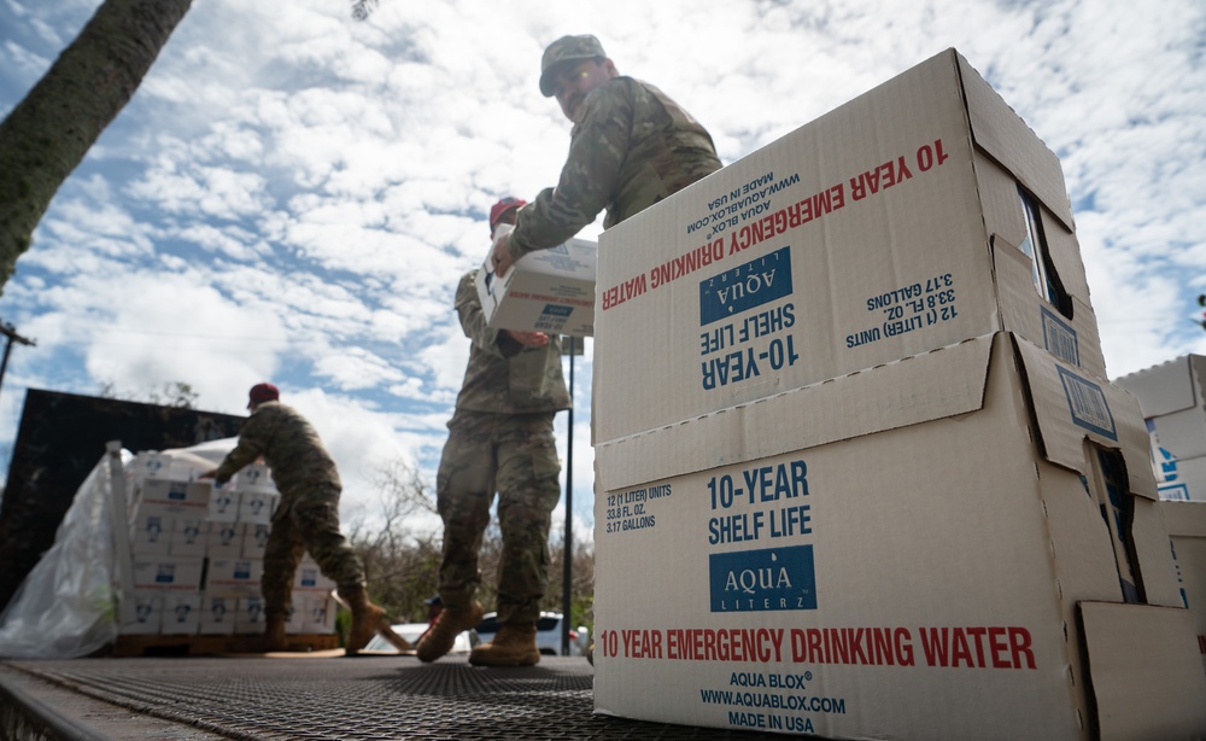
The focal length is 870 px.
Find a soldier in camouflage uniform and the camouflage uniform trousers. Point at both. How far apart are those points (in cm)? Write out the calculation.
Soldier in camouflage uniform: at (504, 467), depth ≈ 333.1 cm
Camouflage uniform trousers: at (519, 506), depth ≈ 323.3 cm
Difference in the image plane ≈ 14.7 cm
Depth difference = 333.1 − 323.3 = 9.8 cm
Straight-line distance = √(difference in the image plane² + depth difference²) = √(14.7² + 9.8²) = 17.7 cm
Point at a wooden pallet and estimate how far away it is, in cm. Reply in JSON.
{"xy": [212, 646], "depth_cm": 454.7}
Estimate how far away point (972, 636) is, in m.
1.316
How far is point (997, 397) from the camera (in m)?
1.330
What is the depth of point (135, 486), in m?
4.610
